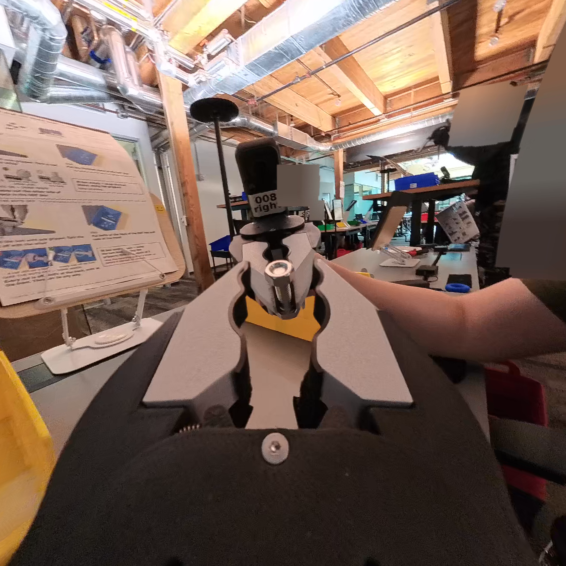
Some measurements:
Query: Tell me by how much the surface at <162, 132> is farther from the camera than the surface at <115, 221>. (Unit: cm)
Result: 339.6 cm
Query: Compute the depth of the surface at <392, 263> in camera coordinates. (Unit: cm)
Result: 128.2 cm
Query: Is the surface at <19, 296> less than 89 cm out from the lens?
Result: yes
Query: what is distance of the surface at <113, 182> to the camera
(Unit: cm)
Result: 52.6 cm
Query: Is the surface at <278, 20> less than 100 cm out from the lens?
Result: no
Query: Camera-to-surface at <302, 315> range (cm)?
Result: 46.3 cm
